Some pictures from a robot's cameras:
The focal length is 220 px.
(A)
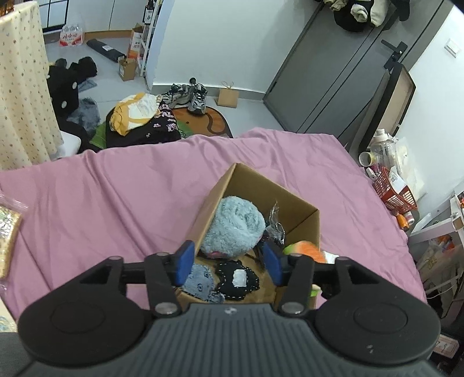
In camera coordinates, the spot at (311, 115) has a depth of 1305 mm.
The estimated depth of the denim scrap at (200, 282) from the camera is 245 mm.
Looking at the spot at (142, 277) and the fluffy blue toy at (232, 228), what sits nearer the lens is the spot at (142, 277).
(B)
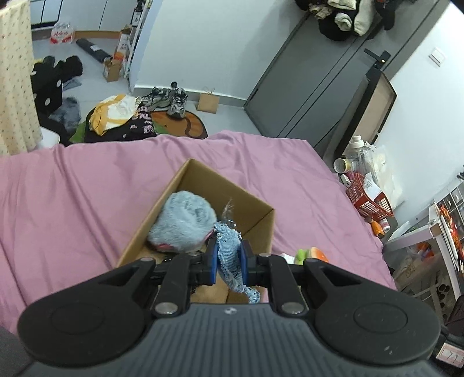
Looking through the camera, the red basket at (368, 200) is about 597 mm away.
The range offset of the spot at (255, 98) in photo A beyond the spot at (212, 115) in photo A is 346 mm.
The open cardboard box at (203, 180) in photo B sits 322 mm from the camera.
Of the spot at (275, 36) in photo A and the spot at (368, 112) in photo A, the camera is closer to the spot at (368, 112) in photo A.
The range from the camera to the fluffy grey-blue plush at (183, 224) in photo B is 264 mm.
